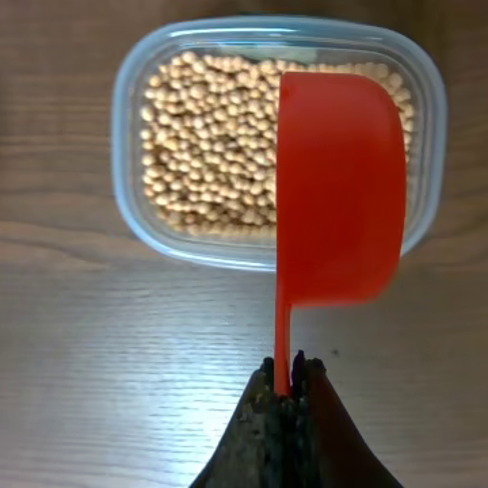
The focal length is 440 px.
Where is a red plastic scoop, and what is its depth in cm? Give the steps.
Position in the image: (340, 156)
Opposite edges: (278, 234), (402, 235)
Span in the image = √((402 − 278)² + (235 − 234)²) = 124 px
Physical span ≈ 2.6 cm
Depth = focal length × physical span ÷ span in the image = 440 × 2.6 ÷ 124 = 9.2 cm
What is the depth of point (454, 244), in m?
0.284
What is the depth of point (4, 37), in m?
0.278
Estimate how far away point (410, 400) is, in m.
0.303
